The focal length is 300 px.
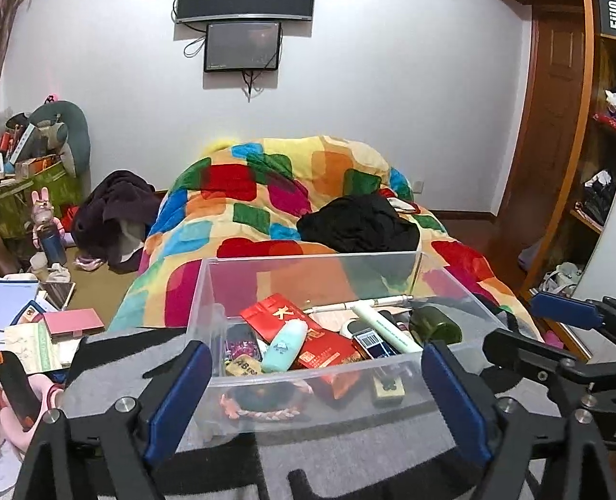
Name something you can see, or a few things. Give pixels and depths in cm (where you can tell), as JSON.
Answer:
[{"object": "dark green bottle", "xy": [435, 327], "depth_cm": 24.5}, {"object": "clear plastic bin", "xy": [312, 262]}, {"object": "blue Max box", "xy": [376, 341], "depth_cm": 24.9}, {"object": "colourful patchwork duvet", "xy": [297, 194], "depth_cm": 86.1}, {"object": "mint tube", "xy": [284, 346], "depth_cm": 22.8}, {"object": "red packet", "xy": [317, 338], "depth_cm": 26.1}]

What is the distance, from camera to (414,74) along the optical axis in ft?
5.106

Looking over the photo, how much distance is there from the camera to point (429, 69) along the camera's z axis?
1545 mm

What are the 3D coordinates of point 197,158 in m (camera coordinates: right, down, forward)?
(-0.656, -0.545, 1.601)

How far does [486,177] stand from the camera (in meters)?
2.080

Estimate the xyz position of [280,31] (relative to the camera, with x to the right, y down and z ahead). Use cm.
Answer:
(-15.6, -116.3, 124.6)

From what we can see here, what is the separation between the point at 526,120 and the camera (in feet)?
5.469

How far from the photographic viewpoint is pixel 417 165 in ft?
6.322

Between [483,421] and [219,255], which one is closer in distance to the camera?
[483,421]

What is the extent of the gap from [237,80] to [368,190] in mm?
1063

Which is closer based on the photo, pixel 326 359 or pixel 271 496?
pixel 271 496

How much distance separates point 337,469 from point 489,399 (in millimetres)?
156

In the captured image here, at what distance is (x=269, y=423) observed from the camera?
0.188m

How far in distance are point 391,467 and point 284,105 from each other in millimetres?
1711

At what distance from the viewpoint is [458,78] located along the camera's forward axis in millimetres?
1594

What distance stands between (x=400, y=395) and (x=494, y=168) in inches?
98.22

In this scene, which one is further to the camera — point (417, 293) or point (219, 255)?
point (219, 255)

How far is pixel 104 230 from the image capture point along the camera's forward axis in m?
0.760
